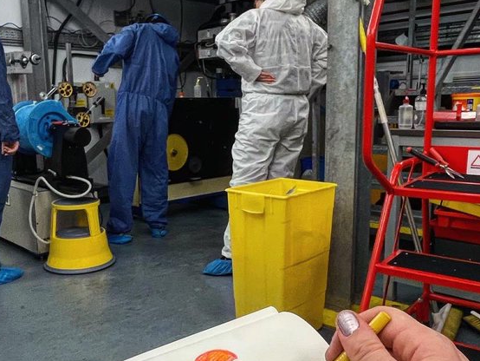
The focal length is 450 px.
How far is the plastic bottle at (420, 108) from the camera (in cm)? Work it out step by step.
Opposite edges: (421, 89), (419, 127)
True span ≈ 21.7 cm
Span in the image = √((421 - 419)² + (127 - 89)²) = 38 px
Distance from the camera = focal length · true span / span in the image = 450 · 21.7 / 38 = 257.0 cm
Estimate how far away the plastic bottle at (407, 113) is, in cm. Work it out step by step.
Opposite edges: (406, 96), (405, 129)
True span ≈ 16.4 cm
Span in the image = √((406 - 405)² + (129 - 96)²) = 33 px
Distance from the camera = focal length · true span / span in the image = 450 · 16.4 / 33 = 223.6 cm
